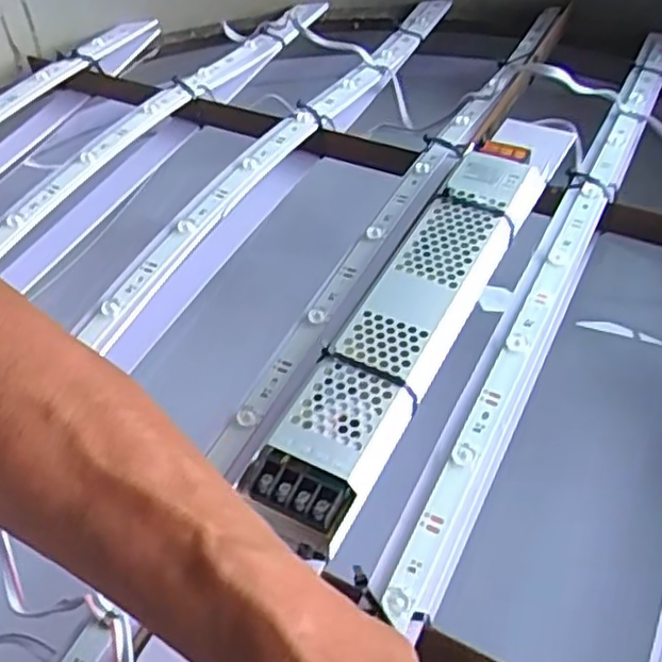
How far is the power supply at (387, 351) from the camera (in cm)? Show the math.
Edge pixels: (509, 162), (283, 539)
Real size ≈ 24.1 cm
Apparent size = sqrt((509 - 283)^2 + (539 - 162)^2) = 440 px
Focal length ≈ 750 px
Distance = focal length * real size / apparent size = 750 * 24.1 / 440 = 41.1 cm
